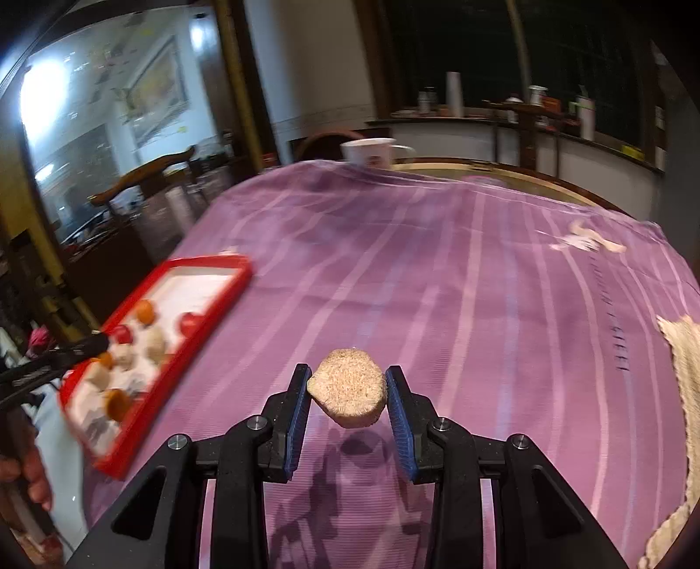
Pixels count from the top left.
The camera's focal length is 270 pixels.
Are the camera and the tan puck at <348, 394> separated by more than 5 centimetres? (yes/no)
yes
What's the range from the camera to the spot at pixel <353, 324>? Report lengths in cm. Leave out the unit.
23.9
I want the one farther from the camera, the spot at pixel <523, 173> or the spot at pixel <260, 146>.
spot at pixel <260, 146>
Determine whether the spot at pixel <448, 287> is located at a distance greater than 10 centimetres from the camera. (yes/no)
yes
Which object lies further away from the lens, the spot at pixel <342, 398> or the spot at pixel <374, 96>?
spot at pixel <374, 96>
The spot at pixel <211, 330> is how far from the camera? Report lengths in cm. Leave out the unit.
25.5
